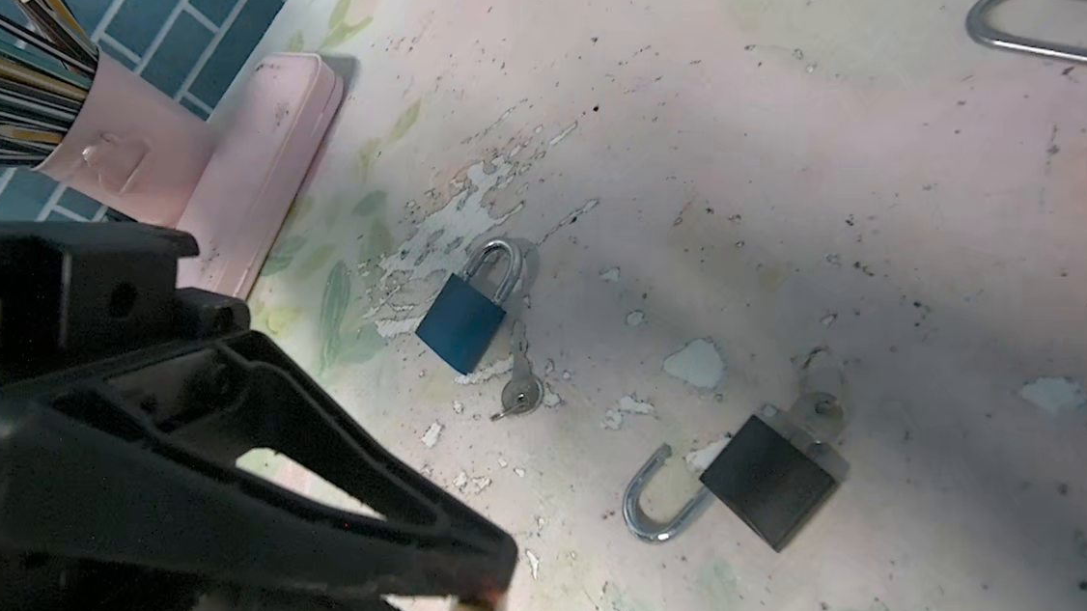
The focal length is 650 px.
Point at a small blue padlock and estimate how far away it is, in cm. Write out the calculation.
Pixel: (464, 317)
Edges: (440, 357), (510, 244)
Apparent span = sqrt((510 - 440)^2 + (357 - 244)^2) = 133 px
True span: about 6.3 cm
Distance from the camera = focal length * true span / apparent span = 650 * 6.3 / 133 = 30.8 cm
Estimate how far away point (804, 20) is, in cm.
26.9
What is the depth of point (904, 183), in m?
0.23
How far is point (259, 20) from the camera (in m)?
0.62
